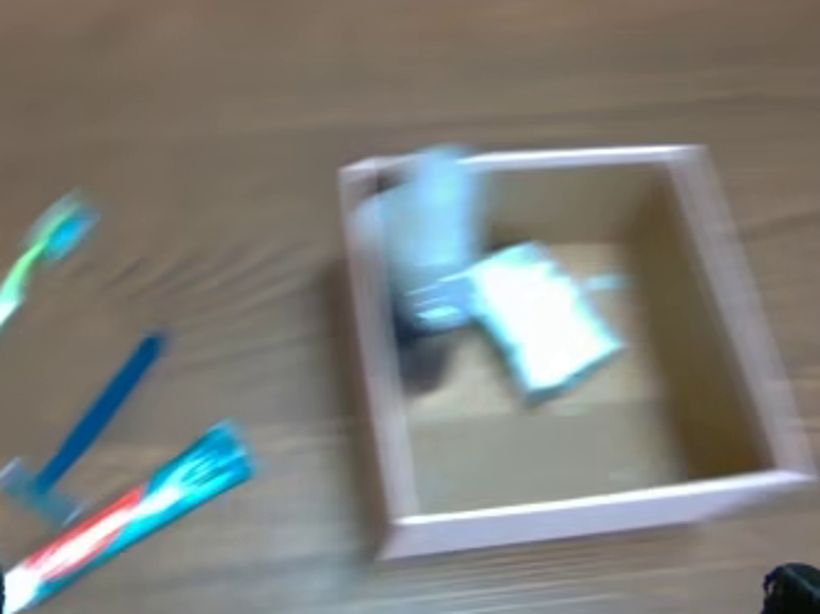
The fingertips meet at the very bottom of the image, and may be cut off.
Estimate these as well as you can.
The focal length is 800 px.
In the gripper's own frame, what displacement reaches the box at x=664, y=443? right 6.6 inches / down 8.0 inches / forward 12.4 inches
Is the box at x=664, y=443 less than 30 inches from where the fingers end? yes
